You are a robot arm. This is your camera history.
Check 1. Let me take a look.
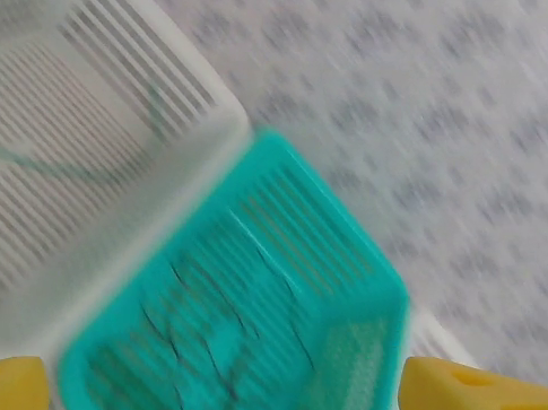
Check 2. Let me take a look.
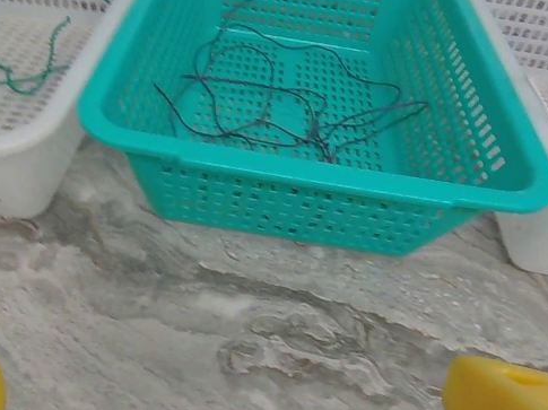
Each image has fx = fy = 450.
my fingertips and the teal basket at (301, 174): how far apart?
5.7 inches

